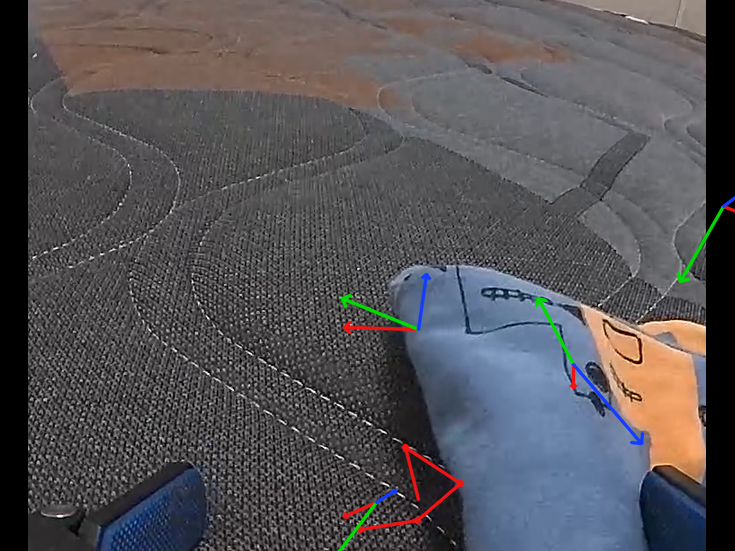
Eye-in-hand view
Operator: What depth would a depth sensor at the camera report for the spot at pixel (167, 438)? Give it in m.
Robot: 0.179
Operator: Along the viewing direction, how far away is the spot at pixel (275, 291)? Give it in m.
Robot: 0.249
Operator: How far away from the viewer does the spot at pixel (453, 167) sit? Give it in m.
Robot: 0.373
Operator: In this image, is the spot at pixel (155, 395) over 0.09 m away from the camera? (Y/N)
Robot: Y.
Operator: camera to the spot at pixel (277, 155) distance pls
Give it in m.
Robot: 0.364
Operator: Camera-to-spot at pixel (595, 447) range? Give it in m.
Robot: 0.130
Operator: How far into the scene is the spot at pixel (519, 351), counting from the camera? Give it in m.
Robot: 0.150
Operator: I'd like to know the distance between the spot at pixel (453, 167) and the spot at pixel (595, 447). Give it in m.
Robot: 0.262
